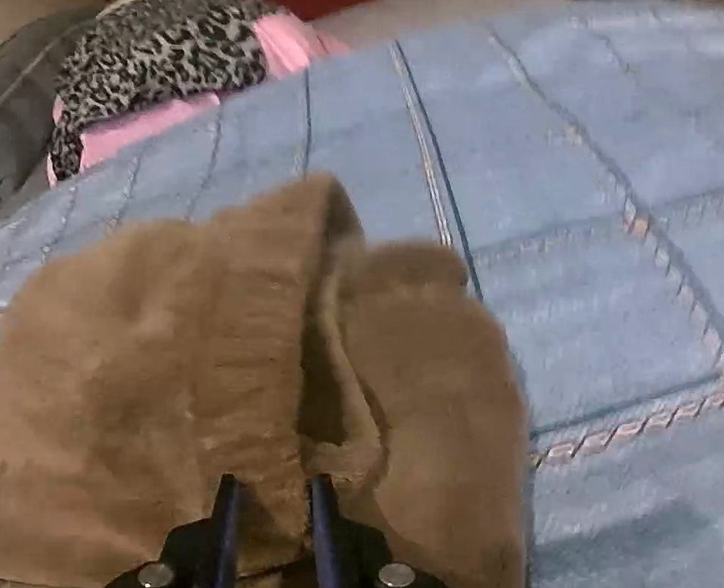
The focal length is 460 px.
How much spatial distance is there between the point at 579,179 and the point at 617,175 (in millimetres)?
32

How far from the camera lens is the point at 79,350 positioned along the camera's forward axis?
0.168 m

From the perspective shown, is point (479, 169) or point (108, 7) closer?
point (479, 169)

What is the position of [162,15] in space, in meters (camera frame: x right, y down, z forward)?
(-0.473, -0.776, 0.966)

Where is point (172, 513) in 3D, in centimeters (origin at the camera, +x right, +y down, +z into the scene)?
(-5.4, 6.4, 11.2)

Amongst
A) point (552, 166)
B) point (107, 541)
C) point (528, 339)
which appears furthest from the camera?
point (552, 166)

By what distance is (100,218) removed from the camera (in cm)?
54.8

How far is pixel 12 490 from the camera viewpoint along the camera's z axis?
130 mm

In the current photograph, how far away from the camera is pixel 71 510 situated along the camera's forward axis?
0.119m

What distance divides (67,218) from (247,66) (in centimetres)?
55.5

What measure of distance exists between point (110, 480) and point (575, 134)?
1.324ft

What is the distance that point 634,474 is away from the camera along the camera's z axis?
15.1 centimetres

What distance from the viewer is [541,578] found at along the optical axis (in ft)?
0.438

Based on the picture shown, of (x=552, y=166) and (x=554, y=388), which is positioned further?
(x=552, y=166)

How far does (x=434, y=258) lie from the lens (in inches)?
7.76

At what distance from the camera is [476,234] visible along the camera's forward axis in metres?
0.294

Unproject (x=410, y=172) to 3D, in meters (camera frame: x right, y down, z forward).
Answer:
(0.043, -0.103, 0.374)

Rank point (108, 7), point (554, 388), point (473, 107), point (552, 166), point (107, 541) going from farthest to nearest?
point (108, 7) → point (473, 107) → point (552, 166) → point (554, 388) → point (107, 541)

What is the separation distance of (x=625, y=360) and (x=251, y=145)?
47.4 centimetres

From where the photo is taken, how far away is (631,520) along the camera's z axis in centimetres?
13.8

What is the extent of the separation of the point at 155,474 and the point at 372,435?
68 millimetres

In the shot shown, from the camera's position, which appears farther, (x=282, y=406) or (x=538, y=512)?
(x=538, y=512)

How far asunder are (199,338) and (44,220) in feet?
2.190
